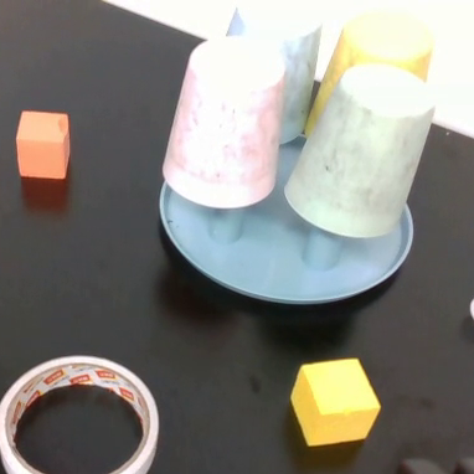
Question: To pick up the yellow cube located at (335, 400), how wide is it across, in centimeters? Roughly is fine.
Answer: 5 centimeters

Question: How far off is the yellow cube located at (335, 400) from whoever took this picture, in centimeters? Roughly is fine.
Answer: The depth is 43 centimeters.

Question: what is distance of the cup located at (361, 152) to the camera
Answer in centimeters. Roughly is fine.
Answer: It's 44 centimeters away.

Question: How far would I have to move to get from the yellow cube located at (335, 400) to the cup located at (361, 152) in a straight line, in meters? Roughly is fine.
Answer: Approximately 0.15 meters.

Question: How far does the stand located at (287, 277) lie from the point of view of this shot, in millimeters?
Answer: Depth: 532 millimeters.

